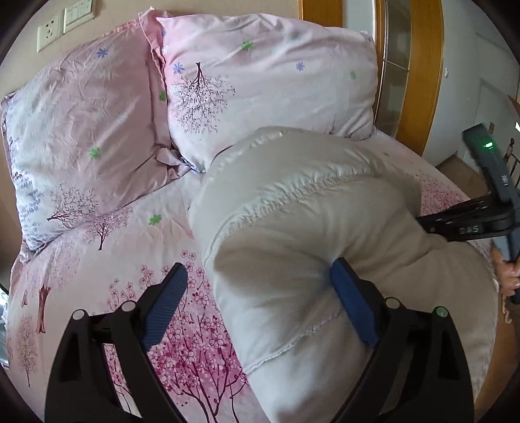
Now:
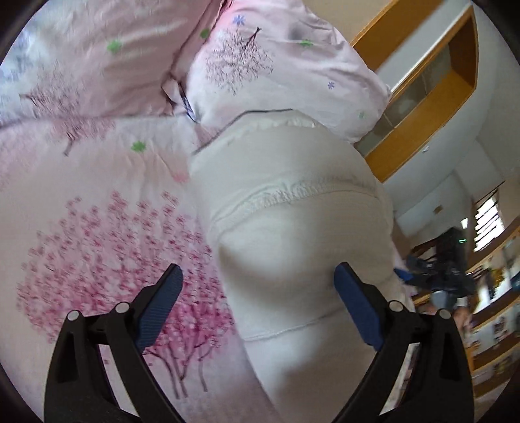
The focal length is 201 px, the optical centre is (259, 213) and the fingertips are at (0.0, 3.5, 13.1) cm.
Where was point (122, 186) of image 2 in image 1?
[147, 259]
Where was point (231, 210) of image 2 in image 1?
[210, 248]
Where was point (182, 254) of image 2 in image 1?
[205, 303]
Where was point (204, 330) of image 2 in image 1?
[233, 370]
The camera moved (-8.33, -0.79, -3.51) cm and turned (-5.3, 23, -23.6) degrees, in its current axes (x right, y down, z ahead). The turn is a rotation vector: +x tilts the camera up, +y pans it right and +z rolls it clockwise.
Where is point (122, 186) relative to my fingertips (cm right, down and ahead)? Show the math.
Same point in image 1: (147, 259)
Lens distortion: significant, but it mostly cancels in the depth
With the camera's turn undone = (147, 259) rotated by (5.3, -23, 23.6) degrees = (-6, 165)
Shift in x = -6 - 122 = -128 px
Pixels from centre = -6 - 259 = -265 px
Depth = (focal length · move right - pixels from centre · move ahead) / shift = (201 · (-8.33) - (-265) · (-3.51)) / (-128) = (-1674.33 - 930.15) / (-128) = -2604.48 / (-128) = 20.3 cm
Right of the camera ≈ -16.7 cm
Down from the camera ≈ -3.3 cm
From the fingertips = (right, down, depth) - fingertips = (-16.7, -3.3, 20.3) - (0.0, 3.5, 13.1) = (-16.7, -6.8, 7.2) cm
Between the fingers? no
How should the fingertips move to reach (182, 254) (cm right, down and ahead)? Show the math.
Same point in image 1: (205, 303)
Lens distortion: significant, but it mostly cancels in the depth
With the camera's turn undone = (205, 303) rotated by (5.3, -23, 23.6) degrees = (69, 248)
Shift in x = 69 - 182 = -113 px
Pixels from centre = 69 - 259 = -190 px
Depth = (focal length · move right - pixels from centre · move ahead) / shift = (201 · (-8.33) - (-190) · (-3.51)) / (-113) = (-1674.33 - 666.9) / (-113) = -2341.23 / (-113) = 20.7 cm
Right of the camera ≈ -8.4 cm
Down from the camera ≈ 4.5 cm
From the fingertips = (right, down, depth) - fingertips = (-8.4, 4.5, 20.7) - (0.0, 3.5, 13.1) = (-8.4, 1.0, 7.6) cm
Between the fingers? no
